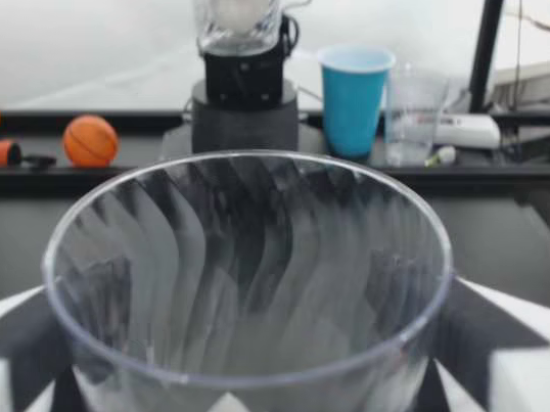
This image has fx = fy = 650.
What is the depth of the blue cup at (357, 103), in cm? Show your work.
Physical size ≈ 13.7 cm
Endpoints: (357, 46), (357, 155)
Size in pixels = 155 - 46 = 109 px
Distance = focal length · physical size / size in pixels = 650 · 13.7 / 109 = 81.7 cm
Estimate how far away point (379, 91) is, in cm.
79.1
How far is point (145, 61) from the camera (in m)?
1.037
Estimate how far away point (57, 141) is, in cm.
85.0
